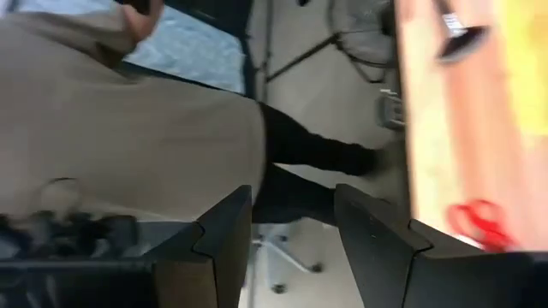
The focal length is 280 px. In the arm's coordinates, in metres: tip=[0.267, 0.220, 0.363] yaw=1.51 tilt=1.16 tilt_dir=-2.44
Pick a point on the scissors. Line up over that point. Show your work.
Scissors: at (490, 235)
Going straight down, the gripper lands: right of the picture
Offset right in the picture: about -0.076 m
Offset up in the picture: about 0.003 m
Picture right, in the arm's axes = (cos(yaw), sin(yaw)) = (cos(1.51), sin(1.51)) = (0.061, 0.998)
Picture up, in the arm's axes = (-sin(yaw), cos(yaw)) = (-0.998, 0.061)
Move = offset right * picture right + offset up * picture up = -0.076 * (0.061, 0.998) + 0.003 * (-0.998, 0.061) = (-0.008, -0.076) m
New position = tip + move = (0.267, 0.220) + (-0.008, -0.076) = (0.259, 0.144) m
Length of the move = sqrt((-0.008)^2 + (-0.076)^2) = 0.076 m
Lined up already (within 0.02 m)? 0.076 >= 0.02, so no
